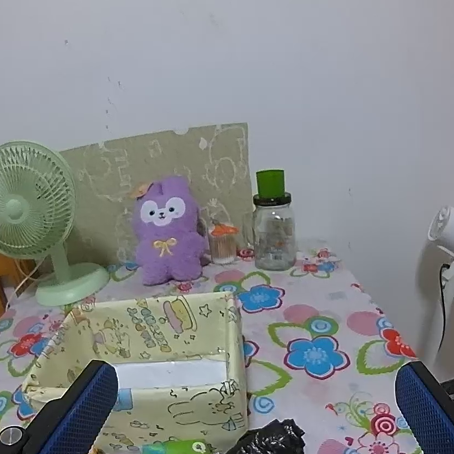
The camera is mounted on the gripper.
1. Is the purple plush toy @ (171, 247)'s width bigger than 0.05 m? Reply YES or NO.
YES.
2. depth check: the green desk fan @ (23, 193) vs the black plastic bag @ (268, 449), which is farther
The green desk fan.
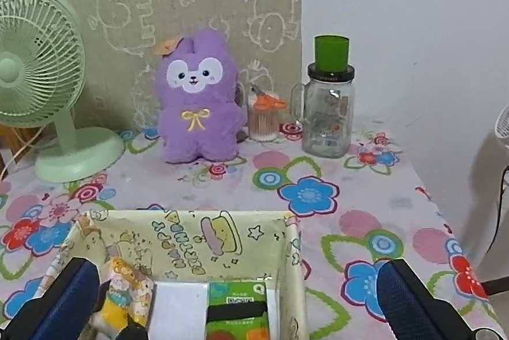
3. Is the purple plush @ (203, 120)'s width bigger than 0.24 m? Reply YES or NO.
NO.
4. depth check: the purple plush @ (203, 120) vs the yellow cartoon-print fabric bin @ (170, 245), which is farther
The purple plush.
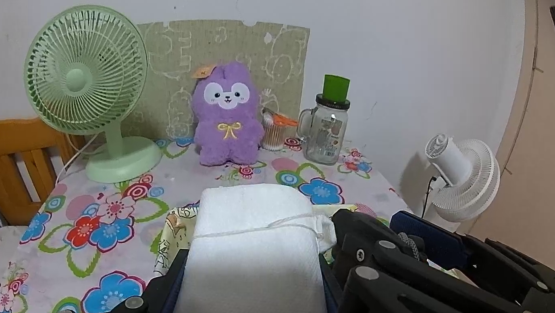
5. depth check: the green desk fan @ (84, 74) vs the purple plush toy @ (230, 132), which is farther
The purple plush toy.
